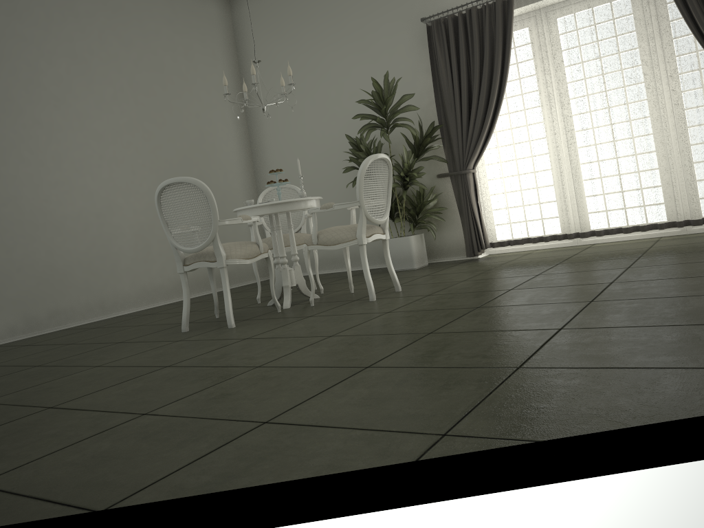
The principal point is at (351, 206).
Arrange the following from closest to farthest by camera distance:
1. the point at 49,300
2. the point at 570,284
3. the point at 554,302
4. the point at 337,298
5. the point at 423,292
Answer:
the point at 554,302 < the point at 570,284 < the point at 423,292 < the point at 337,298 < the point at 49,300

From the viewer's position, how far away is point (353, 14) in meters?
7.28

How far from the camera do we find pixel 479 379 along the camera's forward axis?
202 cm

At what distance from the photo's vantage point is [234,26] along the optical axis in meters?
8.32

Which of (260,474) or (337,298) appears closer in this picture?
(260,474)

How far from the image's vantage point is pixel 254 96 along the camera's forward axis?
8.19 meters

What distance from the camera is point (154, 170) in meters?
6.87

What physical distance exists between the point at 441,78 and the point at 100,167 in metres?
3.69

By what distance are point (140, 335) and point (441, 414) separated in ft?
10.6

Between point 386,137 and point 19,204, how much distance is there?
3.50m

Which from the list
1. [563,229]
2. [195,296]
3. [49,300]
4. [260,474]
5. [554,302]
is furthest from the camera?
[195,296]

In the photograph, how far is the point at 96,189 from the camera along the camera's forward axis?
6223 mm

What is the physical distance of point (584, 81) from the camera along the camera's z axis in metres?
5.88

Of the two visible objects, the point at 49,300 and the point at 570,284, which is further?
the point at 49,300

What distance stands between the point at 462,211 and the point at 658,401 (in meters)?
4.95

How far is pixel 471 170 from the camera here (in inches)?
247

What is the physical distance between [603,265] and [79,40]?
547cm

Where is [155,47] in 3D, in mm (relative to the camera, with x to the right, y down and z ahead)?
(-2308, -1868, 7137)

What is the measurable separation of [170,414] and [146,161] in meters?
5.07

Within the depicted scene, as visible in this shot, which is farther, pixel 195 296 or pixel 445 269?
pixel 195 296

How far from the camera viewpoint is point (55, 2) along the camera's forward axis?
6.13m

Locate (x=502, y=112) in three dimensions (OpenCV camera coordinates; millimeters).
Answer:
(1566, -982, 6326)

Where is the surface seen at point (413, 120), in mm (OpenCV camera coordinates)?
(703, -982, 6931)
